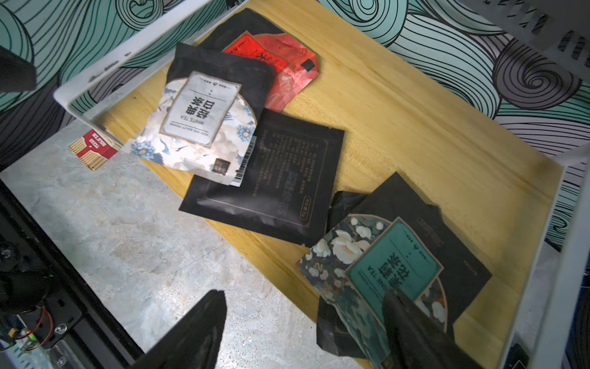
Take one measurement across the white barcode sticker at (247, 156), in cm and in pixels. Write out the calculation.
Real size ~ 3.3 cm
Opposite edges: (234, 186), (255, 140)
Size in the image = sqrt((255 - 234)**2 + (186 - 140)**2) = 51 px
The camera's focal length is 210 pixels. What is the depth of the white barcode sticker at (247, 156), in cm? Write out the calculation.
Depth = focal length * real size / size in the image = 210 * 3.3 / 51 = 13.6 cm
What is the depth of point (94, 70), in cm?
13.3
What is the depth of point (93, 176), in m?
0.46
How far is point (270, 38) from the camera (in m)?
0.17
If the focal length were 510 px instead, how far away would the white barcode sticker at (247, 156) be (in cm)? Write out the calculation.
Depth = focal length * real size / size in the image = 510 * 3.3 / 51 = 33.0 cm
